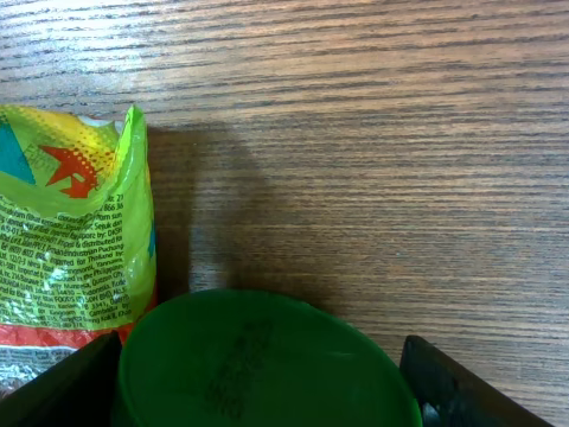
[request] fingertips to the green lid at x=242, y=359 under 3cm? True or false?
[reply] True.
